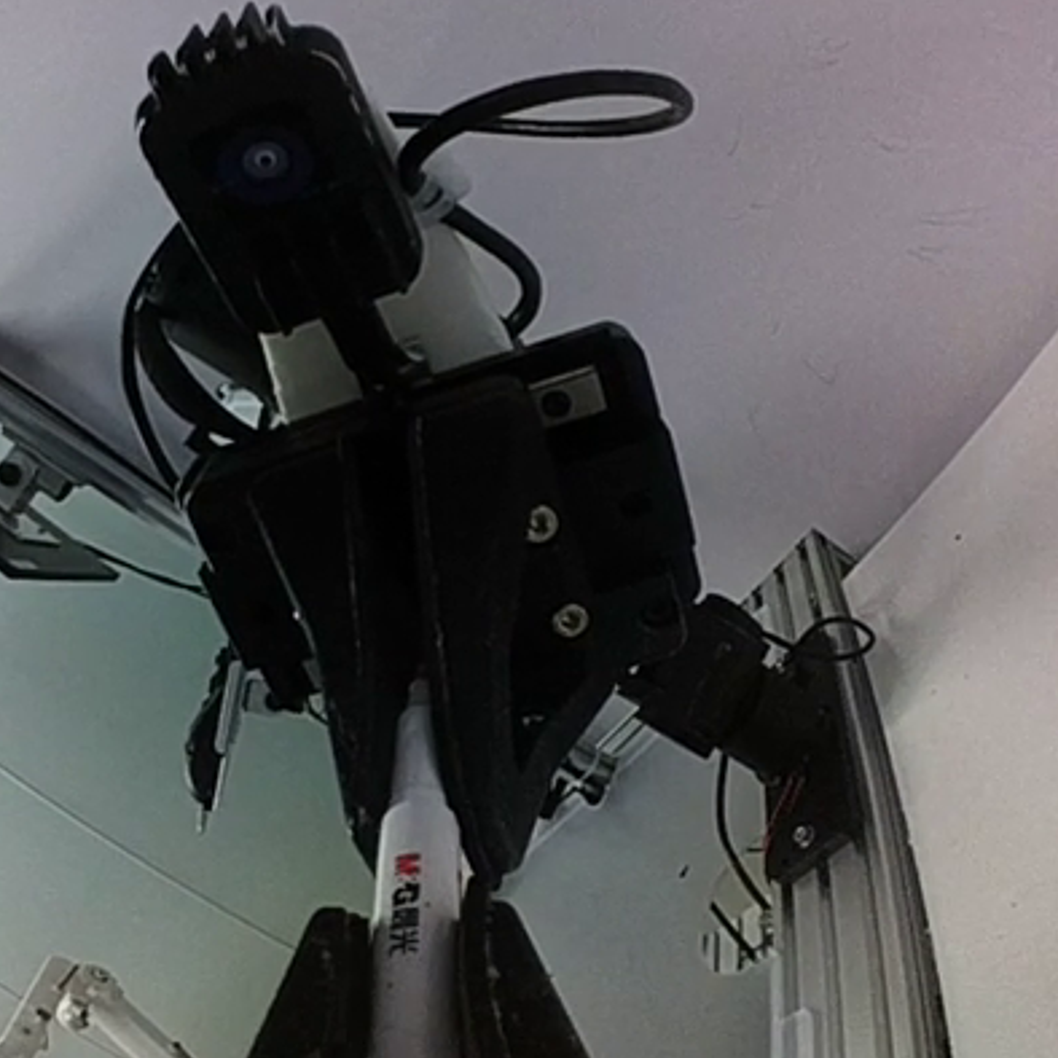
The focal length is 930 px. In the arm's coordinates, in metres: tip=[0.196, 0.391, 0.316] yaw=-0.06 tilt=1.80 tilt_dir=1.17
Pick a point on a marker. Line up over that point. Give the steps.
Marker: at (422, 866)
Where the gripper would land: (429, 938)
Gap right in the image ≈ 0.005 m
Gap up in the image ≈ 0.004 m
Image right, in the arm's axes = (cos(yaw), sin(yaw)) = (cos(-0.06), sin(-0.06)) = (0.998, -0.060)
Image up, in the arm's axes = (-sin(yaw), cos(yaw)) = (0.060, 0.998)
Move = gap right × image right + gap up × image up = 0.005 × (0.998, -0.060) + 0.004 × (0.060, 0.998) = (0.005, 0.004) m
New position = tip + move = (0.196, 0.391) + (0.005, 0.004) = (0.201, 0.395) m
Distance to move = √(0.005² + 0.004²) = 0.006 m
Lined up to begin with (within 0.02 m)? 0.006 < 0.02, so yes
